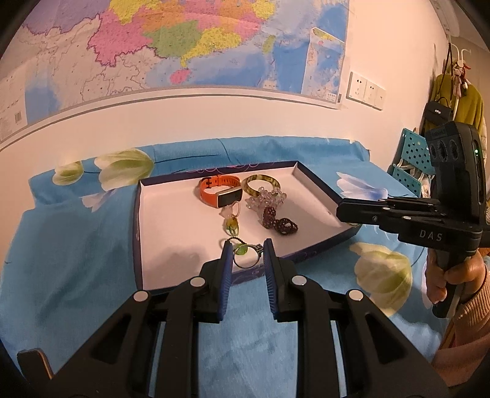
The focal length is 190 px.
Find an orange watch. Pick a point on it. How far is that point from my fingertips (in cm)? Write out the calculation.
Where the fingertips would meet: pixel (246, 246), depth ≈ 13.1 cm
Orange watch: pixel (223, 198), depth ≈ 26.3 cm
Forward = object depth − fingertip depth = 26.3 − 13.1 = 13.2 cm
Right of the fingertips ≈ -3.2 cm
Down from the fingertips ≈ -3.3 cm
Straight-line distance = √(forward² + right² + down²) = √(13.2² + (-3.2)² + (-3.3)²) = 14.0 cm
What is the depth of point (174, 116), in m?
0.32
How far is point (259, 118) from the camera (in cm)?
39.0
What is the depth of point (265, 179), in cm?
34.3
